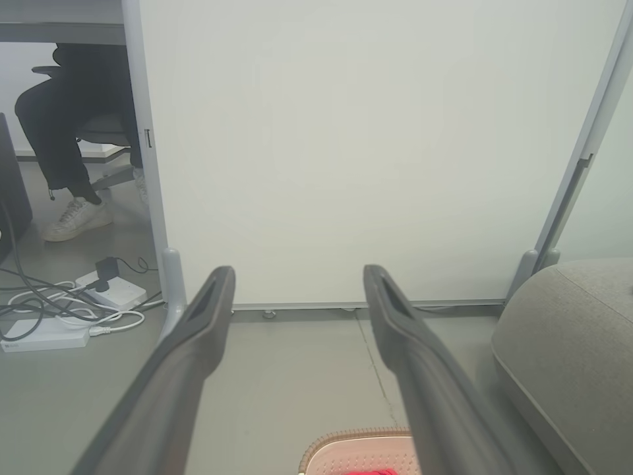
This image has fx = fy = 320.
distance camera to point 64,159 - 1170 mm.
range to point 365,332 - 890 mm.
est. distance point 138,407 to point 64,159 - 1475 mm.
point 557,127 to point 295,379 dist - 840 mm.
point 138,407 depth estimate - 59 mm.
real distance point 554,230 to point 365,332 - 584 mm.
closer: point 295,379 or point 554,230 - Point 295,379.
